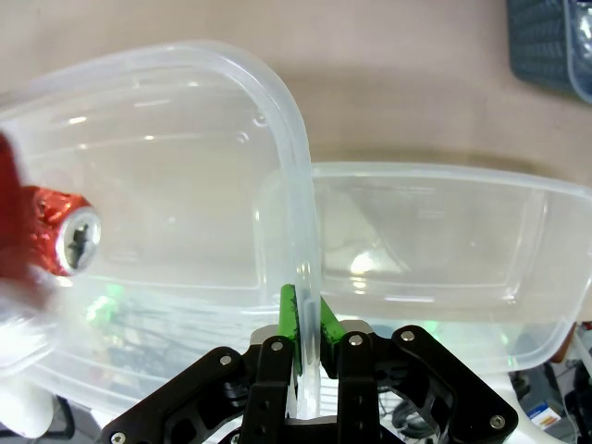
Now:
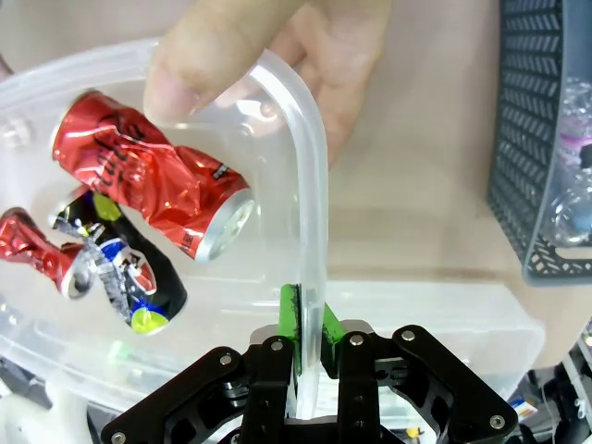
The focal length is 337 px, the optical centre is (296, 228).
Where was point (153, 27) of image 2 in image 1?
out of view
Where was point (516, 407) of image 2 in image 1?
[538, 414]
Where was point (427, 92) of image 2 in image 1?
out of view
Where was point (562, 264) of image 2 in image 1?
out of view
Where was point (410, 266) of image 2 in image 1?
[438, 145]
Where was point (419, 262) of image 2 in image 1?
[448, 139]
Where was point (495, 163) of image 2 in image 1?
[514, 23]
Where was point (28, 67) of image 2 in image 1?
out of view
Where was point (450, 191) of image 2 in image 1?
[472, 51]
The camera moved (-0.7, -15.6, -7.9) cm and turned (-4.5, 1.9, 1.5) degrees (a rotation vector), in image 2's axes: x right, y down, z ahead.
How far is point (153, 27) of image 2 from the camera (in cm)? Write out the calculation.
Match in image 1: out of view, so can't triangulate
Depth ~ 28.0 cm
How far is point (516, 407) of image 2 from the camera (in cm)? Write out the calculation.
Match in image 1: (538, 414)
Lens distortion: too large to triangulate
Depth ~ 121.9 cm
